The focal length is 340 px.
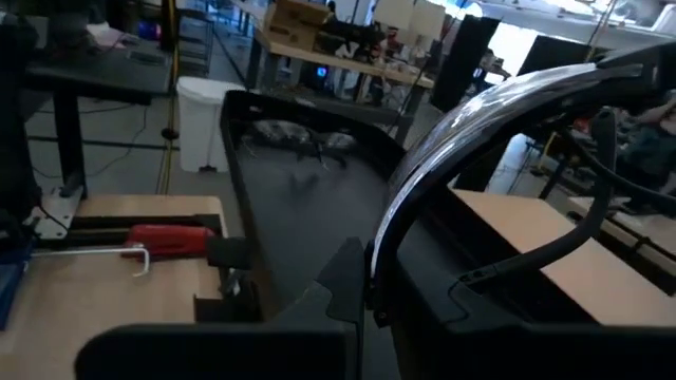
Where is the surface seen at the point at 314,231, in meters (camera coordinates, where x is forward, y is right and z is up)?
(0.300, -0.024, -0.034)

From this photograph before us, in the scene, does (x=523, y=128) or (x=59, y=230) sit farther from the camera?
(x=59, y=230)

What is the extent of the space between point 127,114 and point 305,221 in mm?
3262

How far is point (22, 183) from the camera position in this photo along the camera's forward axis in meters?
0.60

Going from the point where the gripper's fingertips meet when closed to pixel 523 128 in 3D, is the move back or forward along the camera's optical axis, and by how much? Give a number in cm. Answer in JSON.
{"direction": "back", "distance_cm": 3.3}

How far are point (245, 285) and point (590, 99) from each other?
587 mm

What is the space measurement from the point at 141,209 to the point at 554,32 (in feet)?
18.83

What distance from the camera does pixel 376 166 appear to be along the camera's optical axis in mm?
478

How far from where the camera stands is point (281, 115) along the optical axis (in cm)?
44.9

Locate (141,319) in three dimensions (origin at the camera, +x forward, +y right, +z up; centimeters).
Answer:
(59.6, -35.0, -22.2)

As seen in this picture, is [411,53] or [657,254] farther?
[411,53]

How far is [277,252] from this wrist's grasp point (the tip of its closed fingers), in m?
0.17

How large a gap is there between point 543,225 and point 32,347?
158.3 cm

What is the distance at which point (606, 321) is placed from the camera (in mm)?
966

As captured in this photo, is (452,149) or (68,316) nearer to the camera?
(452,149)

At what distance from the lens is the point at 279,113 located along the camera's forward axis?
44.5cm

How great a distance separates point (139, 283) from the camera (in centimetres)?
65.5

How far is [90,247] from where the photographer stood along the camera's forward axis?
68.9 cm

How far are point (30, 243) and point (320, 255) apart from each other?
65.0 centimetres

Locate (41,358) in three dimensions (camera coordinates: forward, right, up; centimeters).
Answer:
(50.4, -44.3, -24.5)

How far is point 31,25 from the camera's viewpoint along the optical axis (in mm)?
574

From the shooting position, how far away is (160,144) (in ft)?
8.77

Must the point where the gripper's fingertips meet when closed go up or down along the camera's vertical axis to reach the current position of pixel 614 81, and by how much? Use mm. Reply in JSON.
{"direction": "up", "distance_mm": 42}

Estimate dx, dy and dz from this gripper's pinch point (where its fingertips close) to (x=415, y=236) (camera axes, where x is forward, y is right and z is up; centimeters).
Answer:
(24.8, 6.6, -2.8)

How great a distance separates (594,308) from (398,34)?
80.21 inches

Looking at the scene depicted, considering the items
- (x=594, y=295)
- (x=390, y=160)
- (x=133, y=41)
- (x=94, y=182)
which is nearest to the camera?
(x=390, y=160)

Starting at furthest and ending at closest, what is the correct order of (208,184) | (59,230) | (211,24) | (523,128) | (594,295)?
(211,24) > (208,184) > (594,295) > (59,230) > (523,128)
